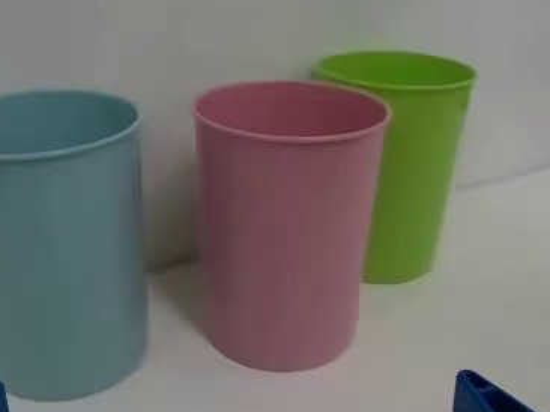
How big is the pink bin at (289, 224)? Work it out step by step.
Real size ≈ 26.9 cm
Edges: (291, 81), (291, 372)
Size in the image = 372 - 81 = 291 px
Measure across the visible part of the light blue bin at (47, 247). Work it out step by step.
Real size ≈ 26.8 cm
Edges: (30, 91), (47, 401)
Size in the image = sqrt((47 - 30)^2 + (401 - 91)^2) = 310 px
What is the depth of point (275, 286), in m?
0.484
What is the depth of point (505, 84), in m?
0.794
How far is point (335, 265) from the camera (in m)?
0.487
